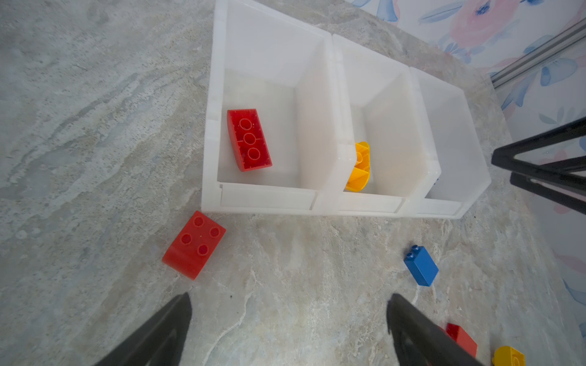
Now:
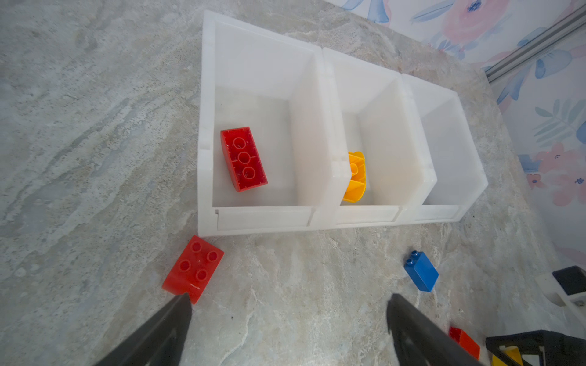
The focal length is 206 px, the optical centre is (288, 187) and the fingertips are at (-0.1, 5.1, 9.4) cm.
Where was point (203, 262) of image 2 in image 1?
[205, 237]
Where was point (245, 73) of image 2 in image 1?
[255, 55]
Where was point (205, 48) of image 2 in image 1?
[217, 23]
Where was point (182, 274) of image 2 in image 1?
[183, 248]
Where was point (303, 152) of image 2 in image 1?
[308, 138]
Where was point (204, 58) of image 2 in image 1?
[215, 33]
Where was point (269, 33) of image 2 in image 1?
[281, 15]
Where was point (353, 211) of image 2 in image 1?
[356, 198]
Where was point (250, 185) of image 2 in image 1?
[254, 166]
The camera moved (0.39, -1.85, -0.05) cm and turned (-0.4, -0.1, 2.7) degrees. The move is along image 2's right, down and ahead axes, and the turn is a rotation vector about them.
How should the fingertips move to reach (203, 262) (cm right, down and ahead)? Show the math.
In image 1: (205, 237)
Lens distortion: small, but non-square pixels can throw off triangulation
Estimated depth ~ 18.2 cm
Right of the camera ~ -7.5 cm
Down from the camera ~ 6.2 cm
Offset = (right, down, depth) - fingertips = (-7.5, 6.2, 18.2) - (-0.1, 5.1, 9.4) = (-7.4, 1.1, 8.8) cm
Between the fingers? no
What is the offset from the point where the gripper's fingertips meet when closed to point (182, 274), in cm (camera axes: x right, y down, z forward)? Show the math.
In image 1: (183, 248)
Lens distortion: small, but non-square pixels can throw off triangulation
Estimated depth ~ 17.3 cm
Right of the camera ~ -8.9 cm
Down from the camera ~ 6.8 cm
Offset = (right, down, depth) - fingertips = (-8.9, 6.8, 17.3) - (-0.1, 5.1, 9.4) = (-8.8, 1.7, 7.9) cm
Between the fingers? no
